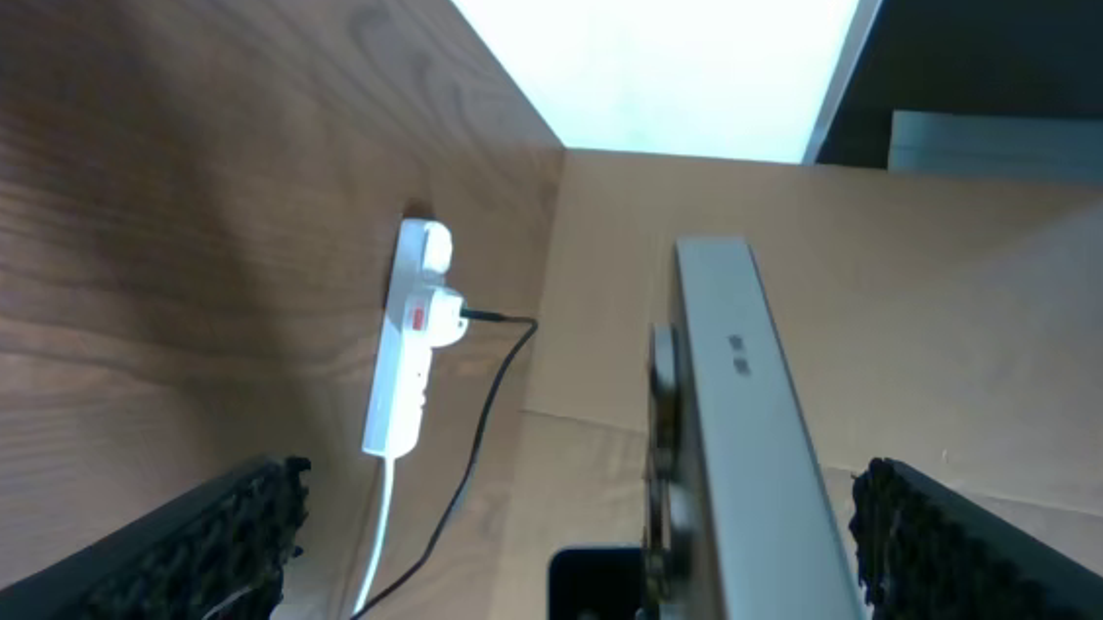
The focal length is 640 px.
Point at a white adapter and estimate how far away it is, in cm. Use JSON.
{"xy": [423, 323], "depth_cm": 53.2}
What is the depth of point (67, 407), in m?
0.291
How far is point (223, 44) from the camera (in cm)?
35.2
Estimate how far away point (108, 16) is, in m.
0.287
